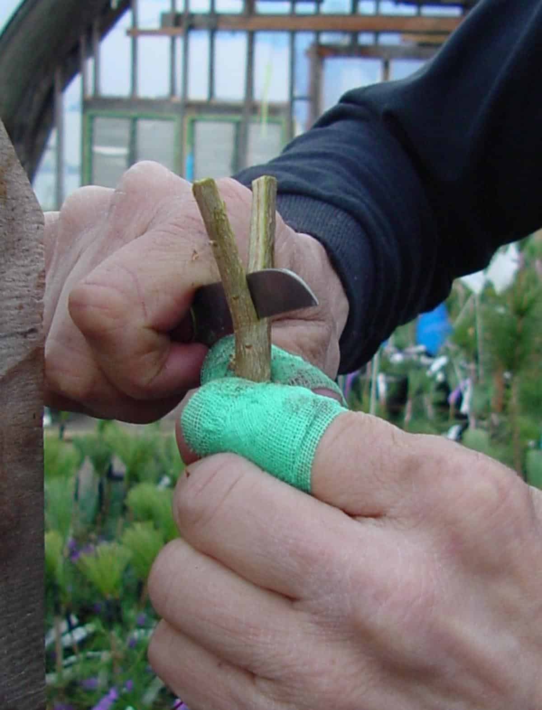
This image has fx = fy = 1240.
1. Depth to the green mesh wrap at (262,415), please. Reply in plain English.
That's 0.358 meters.
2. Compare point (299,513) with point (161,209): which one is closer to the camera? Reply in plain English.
Point (299,513) is nearer the lens.
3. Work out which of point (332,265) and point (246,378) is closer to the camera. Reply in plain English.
Point (246,378) is in front.
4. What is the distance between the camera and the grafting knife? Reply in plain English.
It's about 0.380 meters away.
